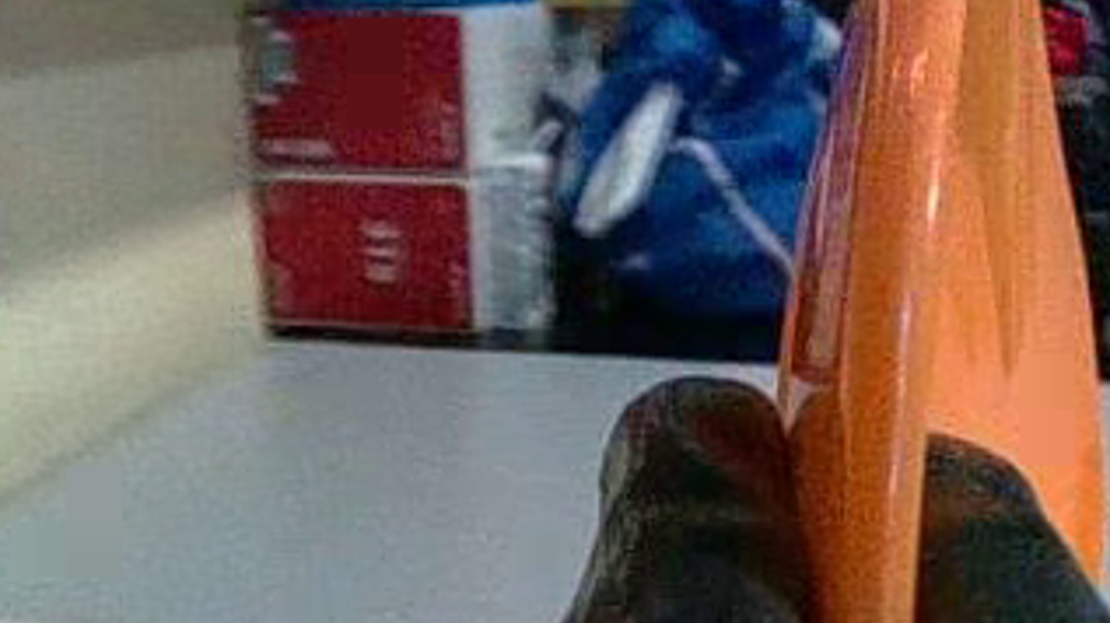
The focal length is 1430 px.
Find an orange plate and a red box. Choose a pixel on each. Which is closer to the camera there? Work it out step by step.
Orange plate: at (999, 355), depth ~ 17.4 cm
Red box: at (358, 89), depth ~ 89.0 cm
Depths: 17.4 < 89.0
Answer: orange plate
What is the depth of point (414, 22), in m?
0.875
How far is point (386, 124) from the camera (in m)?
0.892
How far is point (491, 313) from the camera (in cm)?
91.9
